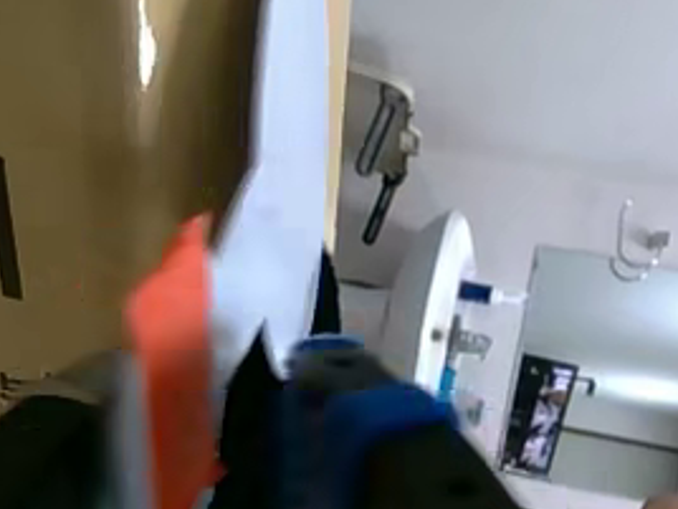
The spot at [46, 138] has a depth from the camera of 11.3 cm.
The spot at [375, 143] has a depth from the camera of 218.0 cm.
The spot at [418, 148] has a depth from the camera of 251.3 cm.
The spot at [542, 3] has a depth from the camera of 193.2 cm.
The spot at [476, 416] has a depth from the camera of 253.7 cm.
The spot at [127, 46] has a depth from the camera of 10.7 cm.
